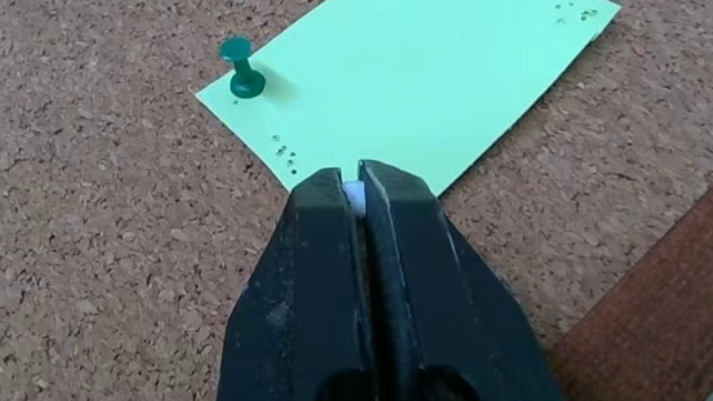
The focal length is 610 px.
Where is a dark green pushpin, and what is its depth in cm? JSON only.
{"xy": [242, 68], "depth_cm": 12.7}
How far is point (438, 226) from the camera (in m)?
0.077
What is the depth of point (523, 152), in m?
0.113
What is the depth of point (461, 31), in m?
0.131
